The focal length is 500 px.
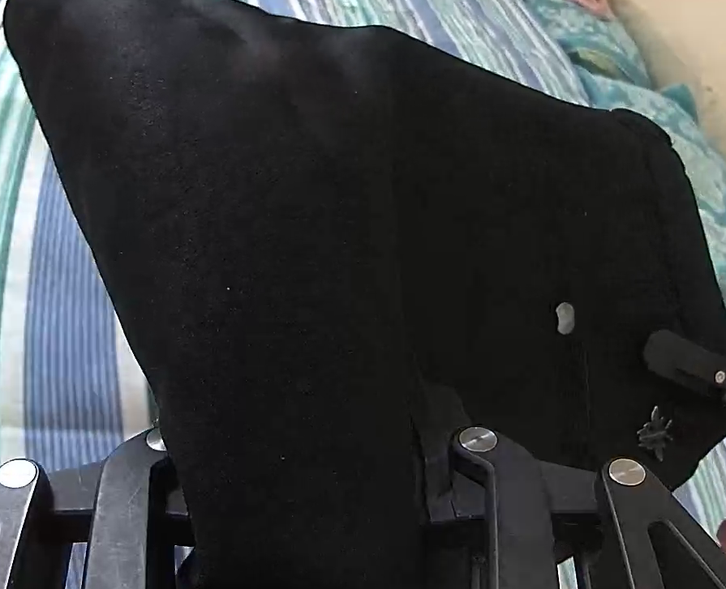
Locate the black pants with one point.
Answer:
(324, 205)

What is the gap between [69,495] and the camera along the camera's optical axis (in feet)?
0.226

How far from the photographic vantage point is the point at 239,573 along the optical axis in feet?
0.238

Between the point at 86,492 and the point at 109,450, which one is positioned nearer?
the point at 86,492

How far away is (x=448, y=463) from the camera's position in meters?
0.090

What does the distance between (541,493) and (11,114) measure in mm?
389

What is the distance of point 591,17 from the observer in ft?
3.493

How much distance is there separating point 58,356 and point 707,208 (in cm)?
94.4

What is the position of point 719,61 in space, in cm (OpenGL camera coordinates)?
(94.1, 53.8, -94.1)

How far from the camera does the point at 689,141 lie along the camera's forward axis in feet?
2.740

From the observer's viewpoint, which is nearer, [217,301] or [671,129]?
[217,301]

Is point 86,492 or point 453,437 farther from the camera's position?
point 453,437

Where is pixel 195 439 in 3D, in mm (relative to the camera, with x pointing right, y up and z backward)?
(-26, -24, -76)

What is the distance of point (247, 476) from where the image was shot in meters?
0.075

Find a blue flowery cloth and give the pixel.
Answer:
(642, 84)

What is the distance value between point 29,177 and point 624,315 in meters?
0.365

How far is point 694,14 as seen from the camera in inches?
38.48

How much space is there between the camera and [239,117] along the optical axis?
10.8cm

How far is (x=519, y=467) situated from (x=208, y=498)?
5.3 cm
